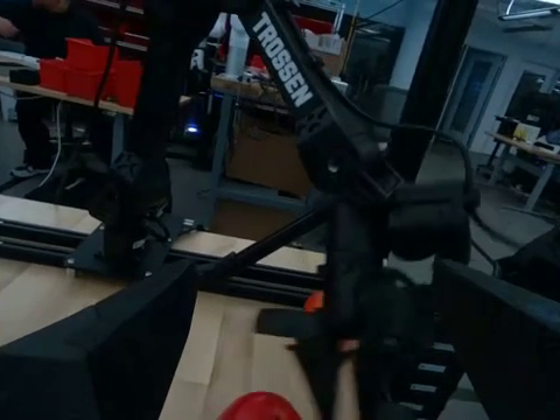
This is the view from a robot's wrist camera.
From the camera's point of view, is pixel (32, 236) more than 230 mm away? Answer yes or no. yes
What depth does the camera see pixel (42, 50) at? 202.4 cm
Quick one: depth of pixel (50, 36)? 199.3 cm
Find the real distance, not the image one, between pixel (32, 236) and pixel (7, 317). 17.6 cm
